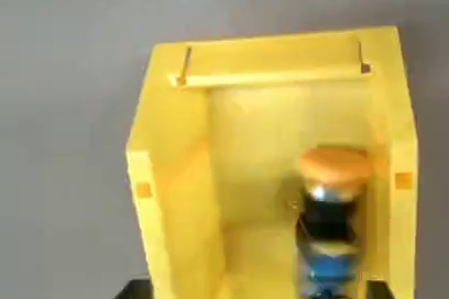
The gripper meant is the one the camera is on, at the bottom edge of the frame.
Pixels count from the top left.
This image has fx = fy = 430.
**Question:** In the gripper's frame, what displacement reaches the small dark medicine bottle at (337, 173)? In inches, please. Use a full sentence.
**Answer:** In the gripper frame, the offset from the fingertips to the small dark medicine bottle at (337, 173) is 1.3 inches to the right, 1.3 inches up and 2.5 inches forward.

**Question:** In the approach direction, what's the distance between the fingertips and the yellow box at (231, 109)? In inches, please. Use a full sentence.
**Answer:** Moving straight along its axis, the tool tip reaches the level of the yellow box at (231, 109) after 3.4 inches.

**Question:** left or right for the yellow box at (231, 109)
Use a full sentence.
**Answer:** For alignment with the yellow box at (231, 109), the direction of travel is left.

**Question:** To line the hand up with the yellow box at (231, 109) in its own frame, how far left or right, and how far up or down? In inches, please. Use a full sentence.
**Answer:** In the gripper's own frame, pointing the fingers straight at the yellow box at (231, 109) calls for a shift of 0.9 inches to the left and 2.6 inches up.

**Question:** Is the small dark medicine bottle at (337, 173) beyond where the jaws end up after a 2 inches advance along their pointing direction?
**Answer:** Yes

